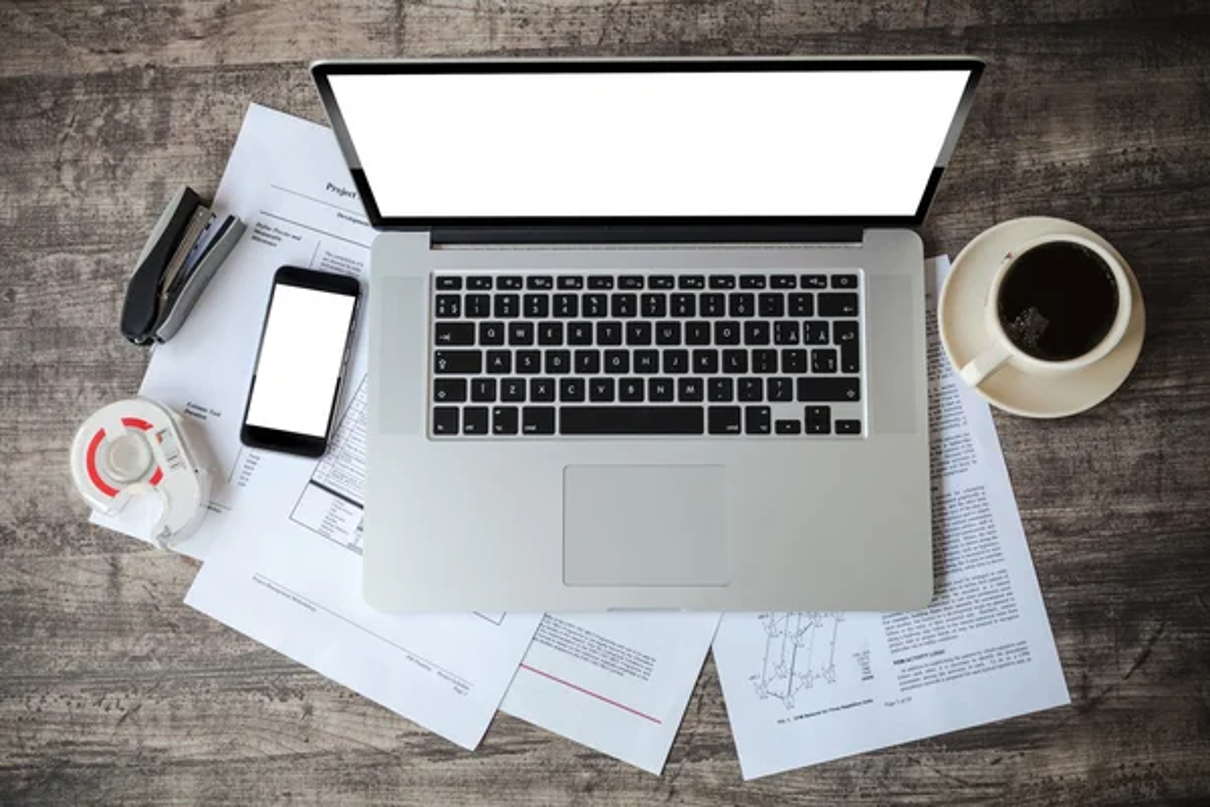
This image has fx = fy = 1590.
Give the depth of the smartphone relative to the camera. Tell me briefly. -> About 41 inches.
Give the depth of the laptop relative to the camera. Tell me briefly. -> About 40 inches.
Give the depth of the white saucer relative to the camera. Tell me briefly. -> About 40 inches.
Give the depth of the printed document at (912, 650) relative to the camera. Tell me briefly. -> About 40 inches.
